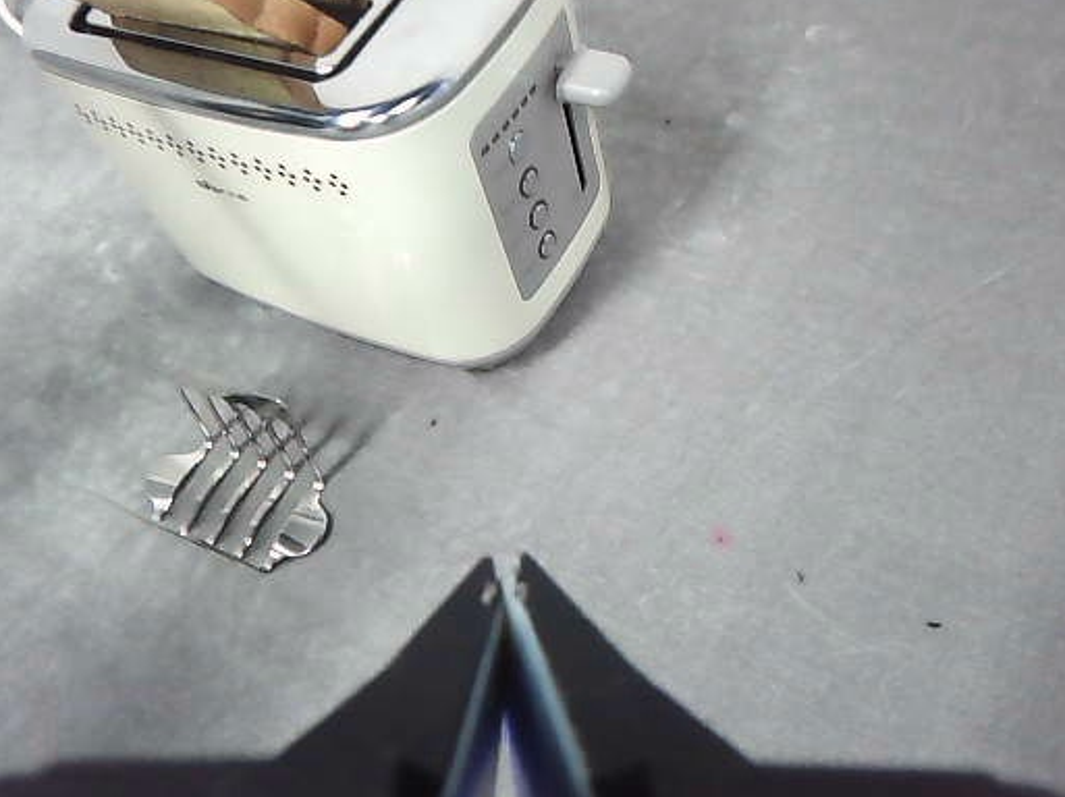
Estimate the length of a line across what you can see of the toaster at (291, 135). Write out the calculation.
Physical span ≈ 24.1 cm
Edge pixels: (94, 135), (596, 135)
Apparent span = 596 − 94 = 502 px
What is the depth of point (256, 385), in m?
0.521
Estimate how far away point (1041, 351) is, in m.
0.423
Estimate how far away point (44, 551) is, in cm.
49.2
